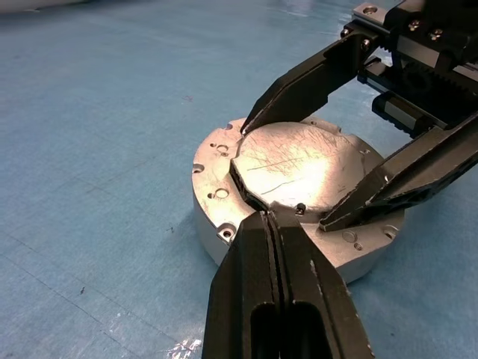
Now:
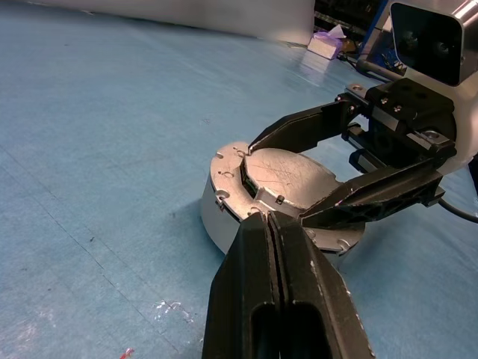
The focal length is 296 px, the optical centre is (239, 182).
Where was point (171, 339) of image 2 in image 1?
out of view
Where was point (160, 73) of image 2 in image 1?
[126, 57]
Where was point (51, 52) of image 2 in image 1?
[1, 70]
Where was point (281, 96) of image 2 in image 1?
[269, 40]
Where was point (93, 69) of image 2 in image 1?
[51, 77]
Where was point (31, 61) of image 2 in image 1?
out of view
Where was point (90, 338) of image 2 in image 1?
out of view
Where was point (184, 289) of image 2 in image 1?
[202, 322]
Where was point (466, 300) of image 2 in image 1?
out of view
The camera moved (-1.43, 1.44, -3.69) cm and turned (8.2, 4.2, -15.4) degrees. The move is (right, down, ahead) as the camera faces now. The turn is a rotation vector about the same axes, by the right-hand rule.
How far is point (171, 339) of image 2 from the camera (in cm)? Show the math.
Match in image 1: out of view, so can't triangulate
Depth ≈ 13.1 cm
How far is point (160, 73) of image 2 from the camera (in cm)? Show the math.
Match in image 1: (126, 57)
Lens distortion: small
With the camera's turn undone = (126, 57) rotated by (-8.2, -4.2, 15.4) degrees = (139, 74)
Shift in x = 139 − 160 = -21 px
Pixels from centre = 139 − 239 = -100 px
Depth = (focal length × move right − pixels from centre × move ahead) / shift = (296 × (-1.43) − (-100) × (-3.69)) / (-21) = (-423.28 − 369) / (-21) = -792.28 / (-21) = 37.7 cm
